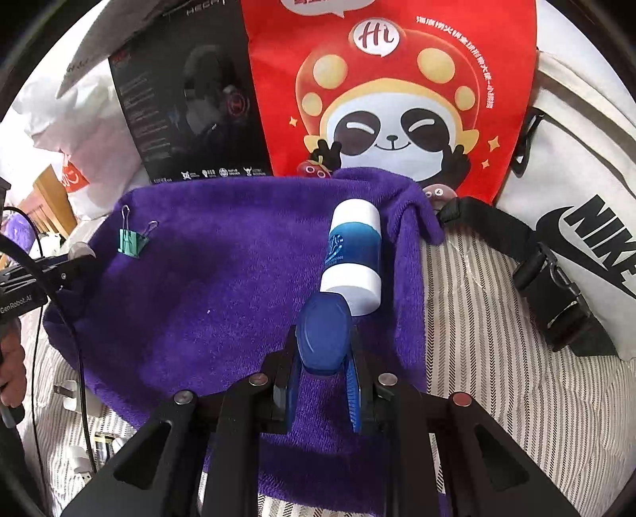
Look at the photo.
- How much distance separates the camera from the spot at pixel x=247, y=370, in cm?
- About 13.4 cm
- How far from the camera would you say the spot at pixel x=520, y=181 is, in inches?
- About 6.2 in
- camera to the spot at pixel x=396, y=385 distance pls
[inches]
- About 2.9 in
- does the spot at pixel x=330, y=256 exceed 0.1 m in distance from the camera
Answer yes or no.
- Yes
